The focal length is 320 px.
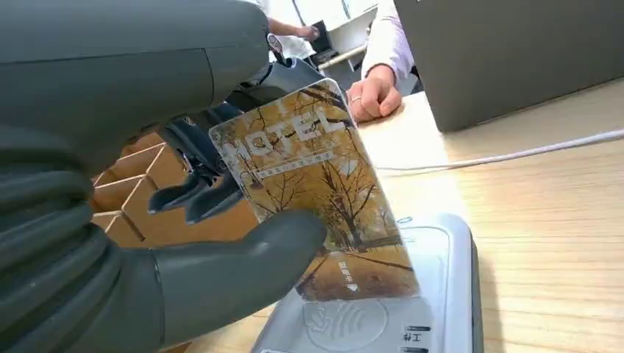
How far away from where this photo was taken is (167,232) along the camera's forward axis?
184 mm

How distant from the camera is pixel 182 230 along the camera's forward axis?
19.2 centimetres

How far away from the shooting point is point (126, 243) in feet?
0.540
